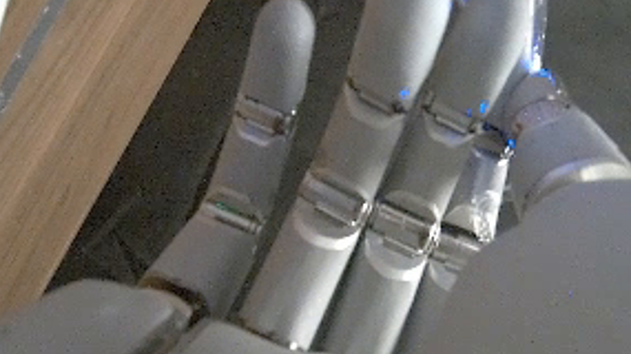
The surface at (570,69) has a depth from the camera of sixty-six centimetres.
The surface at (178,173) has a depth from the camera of sixty-two centimetres.
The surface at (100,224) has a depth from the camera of sixty-two centimetres.
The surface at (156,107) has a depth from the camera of sixty-two centimetres.
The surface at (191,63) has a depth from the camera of sixty-three centimetres.
